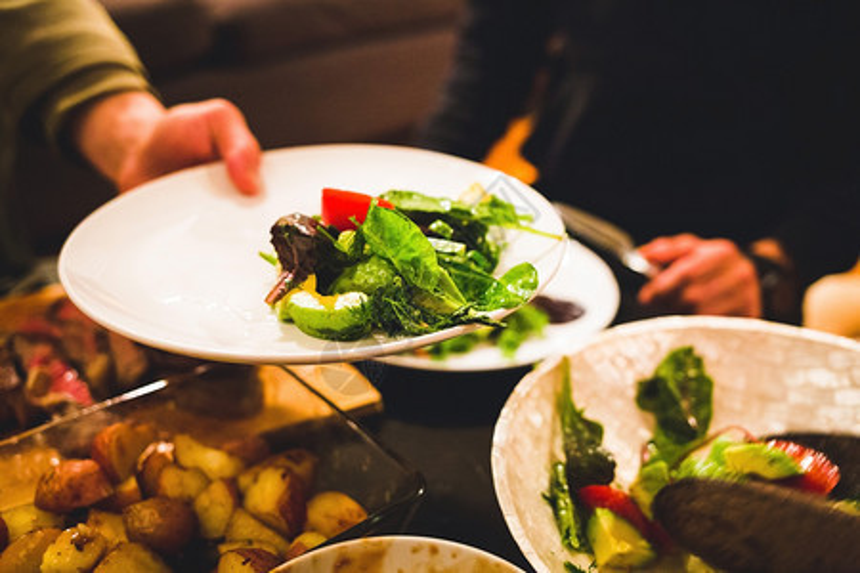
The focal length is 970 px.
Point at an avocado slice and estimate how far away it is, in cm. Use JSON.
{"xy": [327, 314], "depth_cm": 43.8}
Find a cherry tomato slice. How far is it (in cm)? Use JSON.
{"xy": [809, 466], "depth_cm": 48.6}
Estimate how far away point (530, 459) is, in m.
0.512
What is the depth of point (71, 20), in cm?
73.1
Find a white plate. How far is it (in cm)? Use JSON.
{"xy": [220, 237], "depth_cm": 53.3}
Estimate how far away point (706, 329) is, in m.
0.587
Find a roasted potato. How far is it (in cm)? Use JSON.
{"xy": [287, 463], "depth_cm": 50.1}
